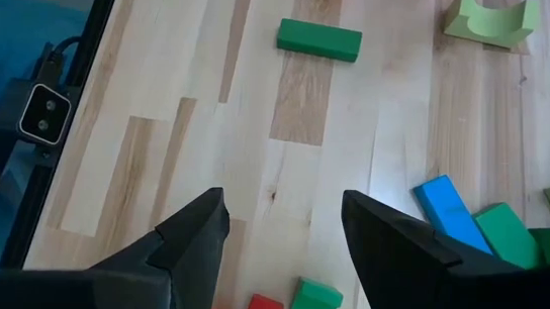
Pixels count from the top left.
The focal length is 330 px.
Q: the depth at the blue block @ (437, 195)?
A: The depth is 25.0 cm.
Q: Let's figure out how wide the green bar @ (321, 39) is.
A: Close to 2.7 cm.
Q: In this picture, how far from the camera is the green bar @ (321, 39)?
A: It's 29.4 cm away.
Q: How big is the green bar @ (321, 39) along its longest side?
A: 7.4 cm, roughly.
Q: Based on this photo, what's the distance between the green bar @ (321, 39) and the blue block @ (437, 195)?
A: I'd say 16.3 cm.
